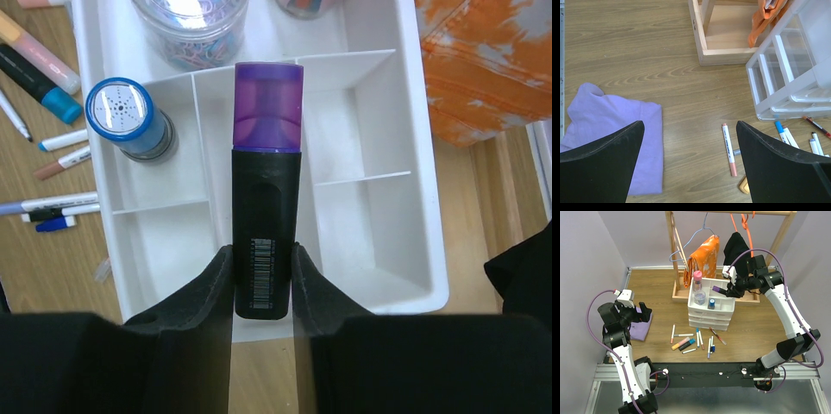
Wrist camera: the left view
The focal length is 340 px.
Q: Quick one: depth of the blue-capped bottle located at (124,116)?
A: Roughly 14.2 cm from the viewpoint.
Q: How long is the highlighter located at (267,215) physically?
A: Maybe 10.0 cm.
Q: Quick one: is the highlighter located at (267,215) under 6 cm wide?
A: Yep
Q: From where this photo was taken, how far away is the highlighter located at (267,215)?
A: Estimated at 13.1 cm.
